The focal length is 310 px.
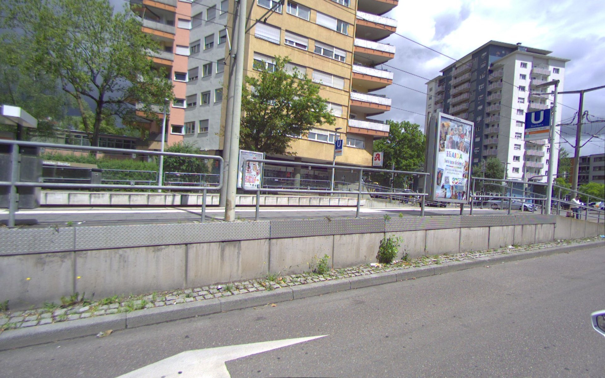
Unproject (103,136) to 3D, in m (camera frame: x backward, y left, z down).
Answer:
(-46.89, 30.38, -7.92)

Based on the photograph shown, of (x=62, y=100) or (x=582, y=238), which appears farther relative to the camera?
(x=62, y=100)

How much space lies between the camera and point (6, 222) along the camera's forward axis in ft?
10.9

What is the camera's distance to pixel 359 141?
35.6m

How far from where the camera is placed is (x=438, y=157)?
269 inches

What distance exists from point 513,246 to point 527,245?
0.63 metres

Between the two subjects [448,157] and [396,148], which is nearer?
[448,157]

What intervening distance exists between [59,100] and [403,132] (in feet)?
126

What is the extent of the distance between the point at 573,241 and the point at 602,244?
1.26 metres

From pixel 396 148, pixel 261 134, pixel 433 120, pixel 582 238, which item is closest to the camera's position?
pixel 433 120

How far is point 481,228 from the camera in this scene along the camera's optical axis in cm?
770

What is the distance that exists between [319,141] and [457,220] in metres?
25.0

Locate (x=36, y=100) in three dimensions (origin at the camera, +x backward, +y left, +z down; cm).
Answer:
(-2719, 2350, -765)

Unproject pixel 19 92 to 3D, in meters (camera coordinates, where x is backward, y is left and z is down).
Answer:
(-28.69, 26.43, -8.78)

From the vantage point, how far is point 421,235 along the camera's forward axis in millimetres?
6523

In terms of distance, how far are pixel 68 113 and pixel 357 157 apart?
1174 inches

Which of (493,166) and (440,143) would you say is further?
(493,166)

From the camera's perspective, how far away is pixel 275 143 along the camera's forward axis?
26.4 m

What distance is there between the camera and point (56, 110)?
2746 cm

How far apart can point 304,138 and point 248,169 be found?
15.2 meters

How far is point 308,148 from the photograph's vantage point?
101 feet

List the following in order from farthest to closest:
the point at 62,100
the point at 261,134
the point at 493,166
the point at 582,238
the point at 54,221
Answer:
the point at 493,166
the point at 62,100
the point at 261,134
the point at 582,238
the point at 54,221

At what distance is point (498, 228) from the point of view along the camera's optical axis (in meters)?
8.11
